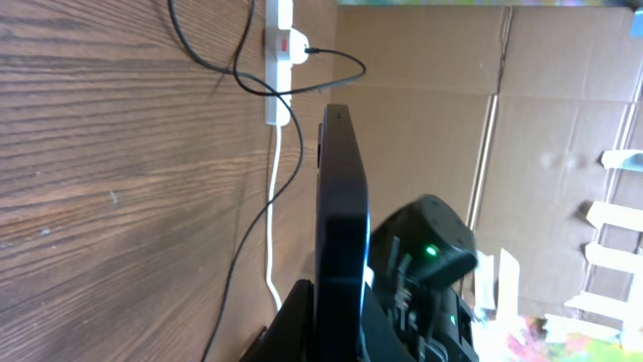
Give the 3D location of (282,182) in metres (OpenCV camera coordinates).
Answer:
(-0.080, 0.002, 0.663)

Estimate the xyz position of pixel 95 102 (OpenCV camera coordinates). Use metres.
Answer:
(-0.178, -0.063, 0.255)

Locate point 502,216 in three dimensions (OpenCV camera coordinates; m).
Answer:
(0.491, 0.095, 0.884)

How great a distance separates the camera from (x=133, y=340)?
32.4 centimetres

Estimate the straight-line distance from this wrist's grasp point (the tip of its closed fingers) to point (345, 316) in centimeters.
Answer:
3.5

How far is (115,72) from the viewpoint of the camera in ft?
0.88

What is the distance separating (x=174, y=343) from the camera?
0.39m

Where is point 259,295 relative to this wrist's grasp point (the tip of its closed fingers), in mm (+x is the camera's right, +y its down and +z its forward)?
(-119, 183, 527)

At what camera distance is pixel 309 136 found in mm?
801

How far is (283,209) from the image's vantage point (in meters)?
0.69

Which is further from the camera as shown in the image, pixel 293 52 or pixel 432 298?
pixel 293 52

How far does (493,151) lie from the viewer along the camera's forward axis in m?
0.86

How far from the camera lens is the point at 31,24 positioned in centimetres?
20.7

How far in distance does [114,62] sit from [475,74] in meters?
0.83

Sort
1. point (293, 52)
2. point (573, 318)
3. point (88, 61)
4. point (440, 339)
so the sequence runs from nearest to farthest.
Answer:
point (88, 61)
point (440, 339)
point (293, 52)
point (573, 318)

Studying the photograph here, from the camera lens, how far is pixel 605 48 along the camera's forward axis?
76.2 centimetres

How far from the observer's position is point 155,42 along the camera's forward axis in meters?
0.30

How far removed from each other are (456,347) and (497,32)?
80.9 cm

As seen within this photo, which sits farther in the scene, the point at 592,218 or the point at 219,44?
the point at 592,218

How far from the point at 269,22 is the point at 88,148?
34.9 cm

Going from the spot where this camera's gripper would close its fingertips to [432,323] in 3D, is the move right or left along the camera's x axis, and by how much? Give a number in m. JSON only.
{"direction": "right", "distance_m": 0.097}

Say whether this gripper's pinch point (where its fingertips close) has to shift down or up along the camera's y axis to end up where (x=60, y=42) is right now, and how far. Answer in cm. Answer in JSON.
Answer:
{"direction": "up", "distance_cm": 13.0}

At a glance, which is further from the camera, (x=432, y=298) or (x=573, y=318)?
(x=573, y=318)

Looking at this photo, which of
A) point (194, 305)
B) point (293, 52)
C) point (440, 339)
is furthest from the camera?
point (293, 52)

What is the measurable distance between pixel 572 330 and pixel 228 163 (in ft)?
3.38

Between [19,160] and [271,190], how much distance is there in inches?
16.11

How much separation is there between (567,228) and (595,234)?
66 millimetres
